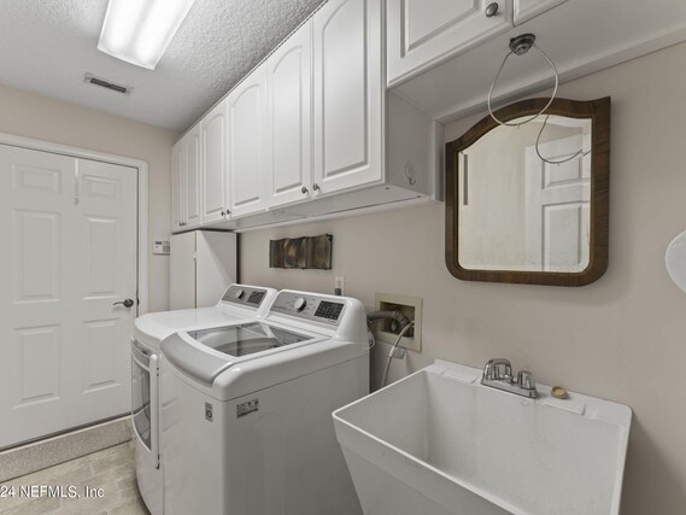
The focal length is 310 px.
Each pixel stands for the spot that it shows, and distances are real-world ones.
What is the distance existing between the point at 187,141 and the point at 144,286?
1.29 meters

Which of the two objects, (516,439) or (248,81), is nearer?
(516,439)

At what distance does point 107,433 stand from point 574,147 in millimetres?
3300

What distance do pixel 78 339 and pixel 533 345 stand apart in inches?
120

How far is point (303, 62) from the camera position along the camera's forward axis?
1416 millimetres

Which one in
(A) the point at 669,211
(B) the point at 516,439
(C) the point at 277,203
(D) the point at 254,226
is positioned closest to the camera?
(A) the point at 669,211

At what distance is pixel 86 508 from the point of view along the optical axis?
1.70 meters

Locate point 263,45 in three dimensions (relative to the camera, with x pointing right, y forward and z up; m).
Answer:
(-0.44, 1.76, 1.18)

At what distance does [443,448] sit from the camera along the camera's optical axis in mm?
1146

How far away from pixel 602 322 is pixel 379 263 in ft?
2.96

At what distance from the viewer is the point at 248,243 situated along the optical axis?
8.43ft

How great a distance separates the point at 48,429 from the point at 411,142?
124 inches

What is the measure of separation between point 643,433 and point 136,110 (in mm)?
3426

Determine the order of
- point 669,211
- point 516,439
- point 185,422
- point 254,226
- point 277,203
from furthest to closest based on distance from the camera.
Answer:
point 254,226
point 277,203
point 185,422
point 516,439
point 669,211

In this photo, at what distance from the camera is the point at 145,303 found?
2.79 metres

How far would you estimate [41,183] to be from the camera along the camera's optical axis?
2369 mm

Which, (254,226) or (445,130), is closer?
(445,130)

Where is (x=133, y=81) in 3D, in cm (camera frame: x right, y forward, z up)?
(-137, 213, 116)

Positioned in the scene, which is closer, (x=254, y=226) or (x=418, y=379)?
(x=418, y=379)

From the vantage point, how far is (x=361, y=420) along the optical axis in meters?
0.97

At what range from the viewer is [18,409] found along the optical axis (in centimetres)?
227

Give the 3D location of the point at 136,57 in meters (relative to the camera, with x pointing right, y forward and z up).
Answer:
(-1.13, 1.78, 1.10)

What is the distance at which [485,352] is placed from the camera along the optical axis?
3.84 feet
